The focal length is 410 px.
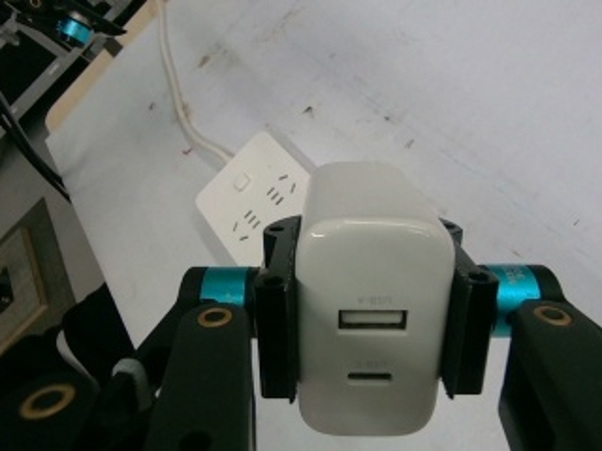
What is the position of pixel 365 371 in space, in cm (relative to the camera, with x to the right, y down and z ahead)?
(1.4, 3.1, 8.5)

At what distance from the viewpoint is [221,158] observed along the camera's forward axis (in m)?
0.372

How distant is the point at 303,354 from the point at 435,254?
34 millimetres

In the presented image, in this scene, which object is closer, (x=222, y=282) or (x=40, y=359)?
(x=222, y=282)

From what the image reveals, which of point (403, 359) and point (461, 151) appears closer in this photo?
point (403, 359)

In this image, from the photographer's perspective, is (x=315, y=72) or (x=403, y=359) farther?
(x=315, y=72)

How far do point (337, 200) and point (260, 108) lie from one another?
327 millimetres

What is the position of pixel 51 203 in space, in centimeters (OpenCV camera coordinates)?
(-107.4, -9.4, 179.3)

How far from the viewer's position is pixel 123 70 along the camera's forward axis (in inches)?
20.54

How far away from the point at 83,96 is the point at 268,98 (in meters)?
0.322

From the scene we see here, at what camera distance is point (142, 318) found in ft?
1.221

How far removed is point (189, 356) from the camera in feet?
0.202

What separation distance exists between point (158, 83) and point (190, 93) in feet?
0.193

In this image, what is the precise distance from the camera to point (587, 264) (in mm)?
231

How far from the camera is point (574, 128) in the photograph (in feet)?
0.848

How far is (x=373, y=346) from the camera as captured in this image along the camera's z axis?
0.273 feet

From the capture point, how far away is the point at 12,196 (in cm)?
201.1

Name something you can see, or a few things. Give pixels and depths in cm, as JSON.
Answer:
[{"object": "white plastic USB charger block", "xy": [373, 311], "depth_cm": 8.1}]
